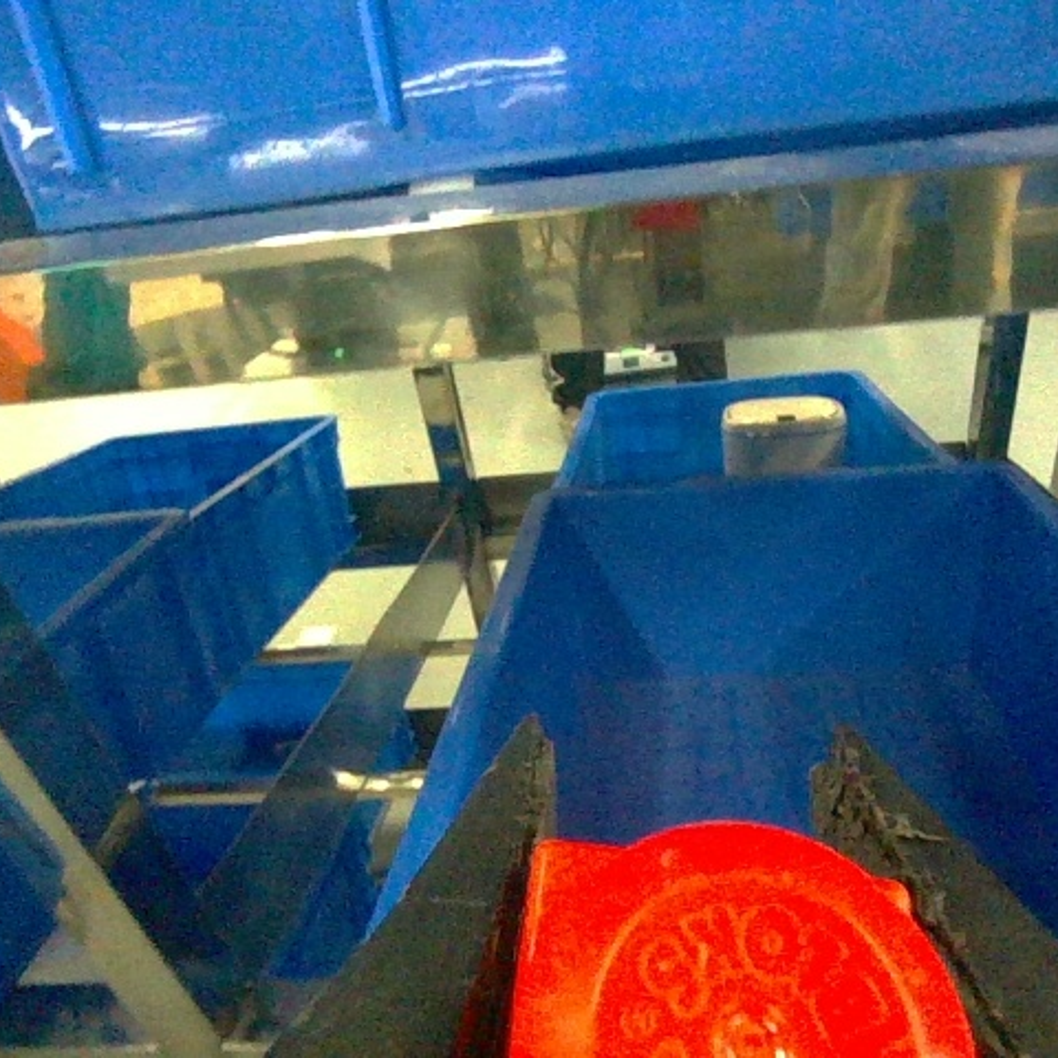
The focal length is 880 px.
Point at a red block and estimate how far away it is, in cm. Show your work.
Location: (730, 959)
Edge pixels: (521, 938), (929, 938)
Span in the image = 929 - 521 = 408 px
True span ≈ 3.2 cm
Depth = focal length × true span / span in the image = 880 × 3.2 / 408 = 6.9 cm
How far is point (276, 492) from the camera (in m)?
0.932
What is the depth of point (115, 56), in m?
0.250
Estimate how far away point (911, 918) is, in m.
0.070
